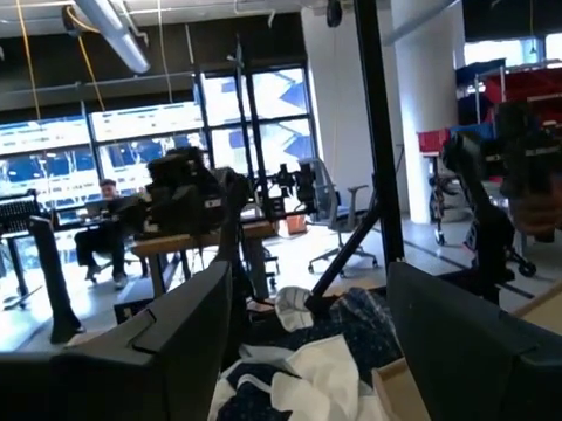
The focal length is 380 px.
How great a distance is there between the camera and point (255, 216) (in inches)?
89.23

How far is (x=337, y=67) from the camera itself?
423.2 cm

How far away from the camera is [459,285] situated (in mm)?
850

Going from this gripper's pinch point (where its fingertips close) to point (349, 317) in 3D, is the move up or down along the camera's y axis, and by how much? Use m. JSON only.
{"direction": "down", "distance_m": 0.160}

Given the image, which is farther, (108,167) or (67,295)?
(108,167)

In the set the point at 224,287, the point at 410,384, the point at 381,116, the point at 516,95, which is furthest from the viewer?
the point at 516,95

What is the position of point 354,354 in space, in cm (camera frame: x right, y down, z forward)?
(10.0, 19.9, 52.0)

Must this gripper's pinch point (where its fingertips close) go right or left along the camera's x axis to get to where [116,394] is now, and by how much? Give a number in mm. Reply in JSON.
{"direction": "left", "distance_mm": 28}

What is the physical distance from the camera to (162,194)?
1.844 ft

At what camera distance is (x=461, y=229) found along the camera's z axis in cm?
382.9

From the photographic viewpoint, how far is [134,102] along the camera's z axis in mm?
4265

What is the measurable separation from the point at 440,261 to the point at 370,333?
3.112 meters

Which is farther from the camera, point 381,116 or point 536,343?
point 381,116

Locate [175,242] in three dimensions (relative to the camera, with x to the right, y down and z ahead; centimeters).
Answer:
(-56.1, 17.0, 199.8)

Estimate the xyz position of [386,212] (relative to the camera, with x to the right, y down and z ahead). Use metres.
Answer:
(0.221, 0.004, 0.797)

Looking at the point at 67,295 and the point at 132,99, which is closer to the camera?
the point at 67,295

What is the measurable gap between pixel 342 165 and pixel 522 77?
6.320ft

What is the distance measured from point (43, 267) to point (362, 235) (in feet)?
9.576

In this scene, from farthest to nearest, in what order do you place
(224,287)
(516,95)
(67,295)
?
(516,95)
(67,295)
(224,287)

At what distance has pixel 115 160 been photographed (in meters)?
4.225

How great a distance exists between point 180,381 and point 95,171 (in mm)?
4641

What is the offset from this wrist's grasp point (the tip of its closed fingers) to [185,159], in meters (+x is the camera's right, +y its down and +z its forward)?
(-0.154, -0.097, 0.465)

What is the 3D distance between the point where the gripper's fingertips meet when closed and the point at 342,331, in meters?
0.490

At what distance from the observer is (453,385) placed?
0.074 metres

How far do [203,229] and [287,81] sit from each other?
4.083 m

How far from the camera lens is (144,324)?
6.7 centimetres

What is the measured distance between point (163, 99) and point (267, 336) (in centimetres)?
416.2
